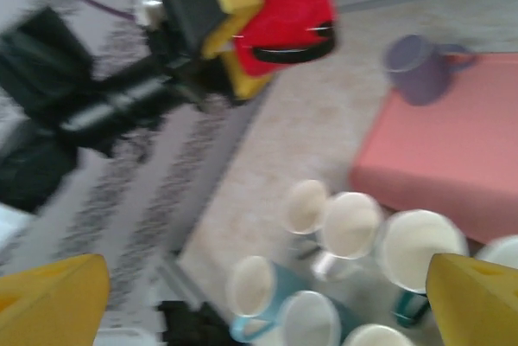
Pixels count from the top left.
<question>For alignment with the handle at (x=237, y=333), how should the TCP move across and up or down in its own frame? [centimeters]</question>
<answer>3.9 cm left, 37.5 cm down</answer>
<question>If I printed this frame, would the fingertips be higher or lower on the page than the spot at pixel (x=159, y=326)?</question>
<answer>higher</answer>
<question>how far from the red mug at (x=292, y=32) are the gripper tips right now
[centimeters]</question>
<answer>21.5 cm</answer>
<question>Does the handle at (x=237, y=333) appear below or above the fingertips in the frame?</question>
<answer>below</answer>
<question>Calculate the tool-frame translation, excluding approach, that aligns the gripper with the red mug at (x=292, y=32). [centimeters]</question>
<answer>2.1 cm right, 3.4 cm up</answer>
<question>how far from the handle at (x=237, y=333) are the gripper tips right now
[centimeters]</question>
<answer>44.8 cm</answer>
